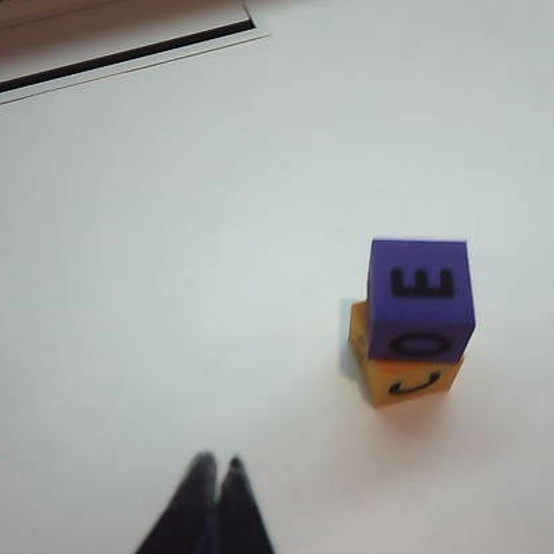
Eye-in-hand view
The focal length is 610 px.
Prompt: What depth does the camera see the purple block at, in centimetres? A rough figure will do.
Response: The purple block sits about 31 cm away.

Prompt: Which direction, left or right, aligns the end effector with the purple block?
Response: Easy: right.

